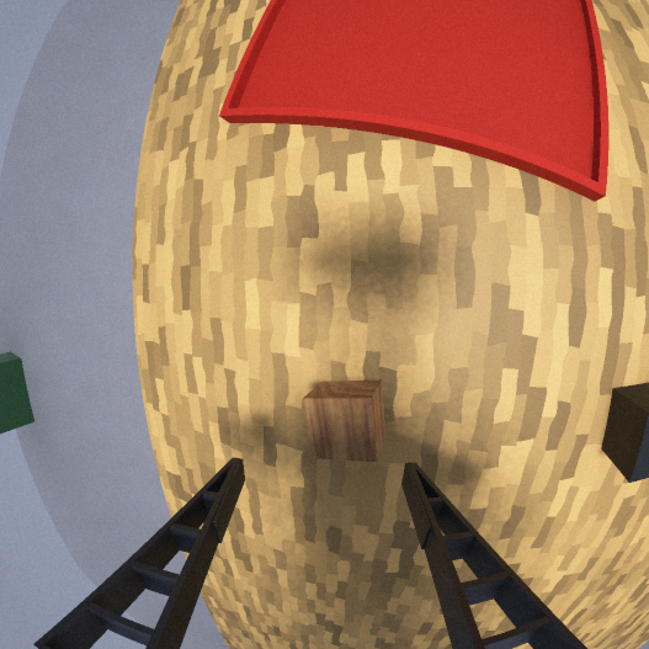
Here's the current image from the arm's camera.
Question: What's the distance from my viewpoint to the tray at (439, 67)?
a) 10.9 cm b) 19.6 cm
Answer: a

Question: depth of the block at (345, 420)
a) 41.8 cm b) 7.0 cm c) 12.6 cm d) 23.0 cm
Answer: c

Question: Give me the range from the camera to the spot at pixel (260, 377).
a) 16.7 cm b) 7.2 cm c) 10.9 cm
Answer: a

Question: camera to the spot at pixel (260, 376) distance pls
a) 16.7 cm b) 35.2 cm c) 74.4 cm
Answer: a

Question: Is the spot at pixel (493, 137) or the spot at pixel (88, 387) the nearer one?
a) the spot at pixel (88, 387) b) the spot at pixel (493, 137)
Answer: b

